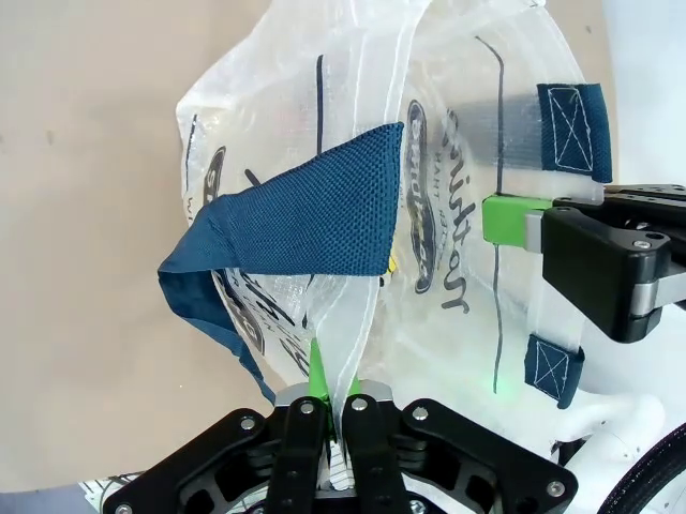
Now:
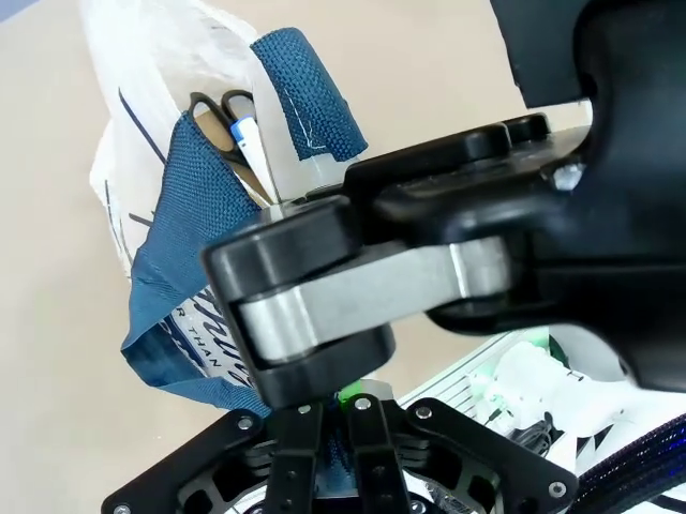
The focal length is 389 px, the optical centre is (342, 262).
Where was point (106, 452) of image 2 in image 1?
[123, 396]
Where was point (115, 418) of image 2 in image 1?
[140, 362]
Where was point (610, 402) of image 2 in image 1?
[593, 411]
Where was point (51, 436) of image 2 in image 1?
[67, 375]
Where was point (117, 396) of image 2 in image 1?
[147, 341]
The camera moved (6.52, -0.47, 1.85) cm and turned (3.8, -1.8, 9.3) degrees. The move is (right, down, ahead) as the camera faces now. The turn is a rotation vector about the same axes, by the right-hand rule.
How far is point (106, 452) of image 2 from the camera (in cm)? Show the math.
In image 1: (123, 396)
Lens distortion: too large to triangulate
Estimated depth: about 35.4 cm
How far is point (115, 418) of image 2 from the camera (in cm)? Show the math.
In image 1: (140, 362)
Lens distortion: too large to triangulate
Estimated depth: about 35.3 cm
